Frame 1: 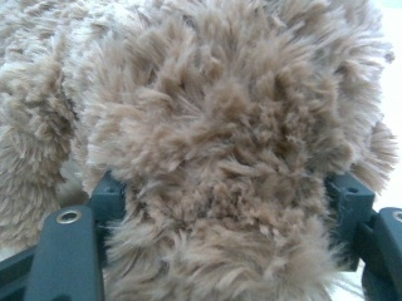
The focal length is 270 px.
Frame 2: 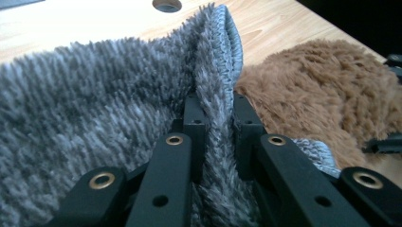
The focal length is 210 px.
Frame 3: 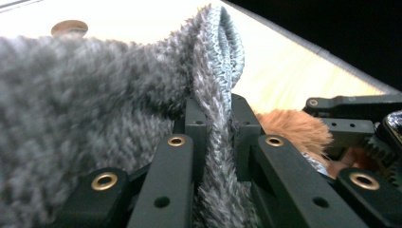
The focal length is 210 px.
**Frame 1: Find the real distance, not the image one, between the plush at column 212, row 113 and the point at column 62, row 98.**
6.4 centimeters

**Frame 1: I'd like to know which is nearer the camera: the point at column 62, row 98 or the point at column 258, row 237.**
The point at column 258, row 237

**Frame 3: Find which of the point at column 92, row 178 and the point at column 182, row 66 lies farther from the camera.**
The point at column 182, row 66

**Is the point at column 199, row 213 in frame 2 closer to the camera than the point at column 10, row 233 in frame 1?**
Yes

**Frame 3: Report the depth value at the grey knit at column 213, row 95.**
9.6 centimeters

